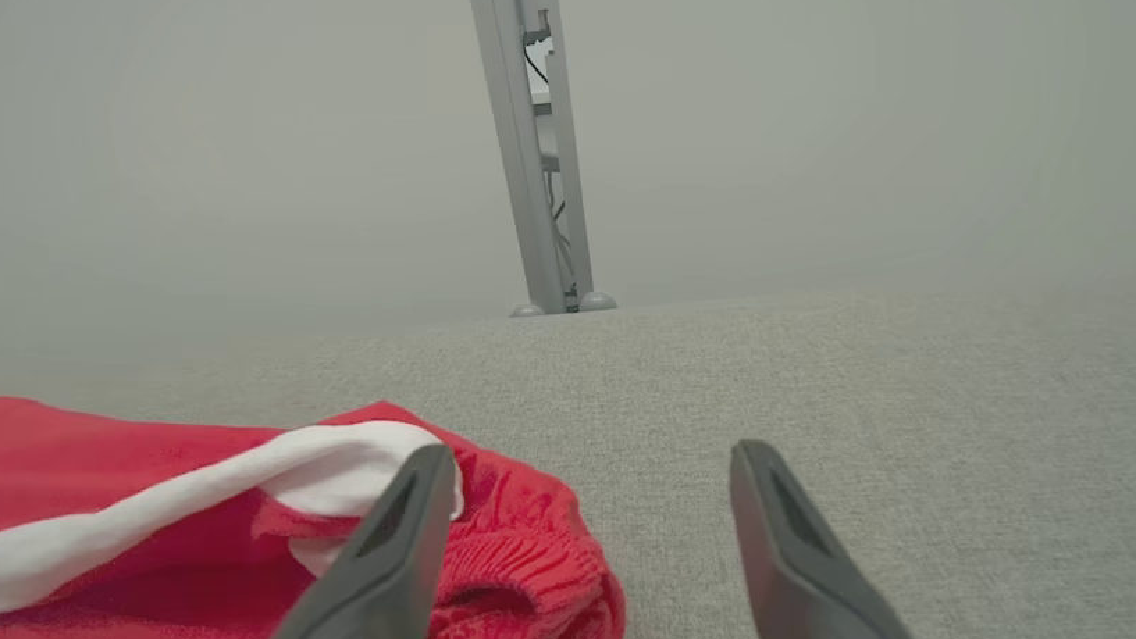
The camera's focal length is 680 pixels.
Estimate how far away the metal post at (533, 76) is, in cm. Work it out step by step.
Actual span ≈ 7.1 cm
Opposite edges: (486, 84), (566, 72)
Span in the image = √((566 − 486)² + (84 − 72)²) = 81 px
Depth = focal length × actual span ÷ span in the image = 680 × 7.1 ÷ 81 = 59.6 cm
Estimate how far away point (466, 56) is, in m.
0.594
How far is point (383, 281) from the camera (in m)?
0.705
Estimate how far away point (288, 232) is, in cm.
68.1
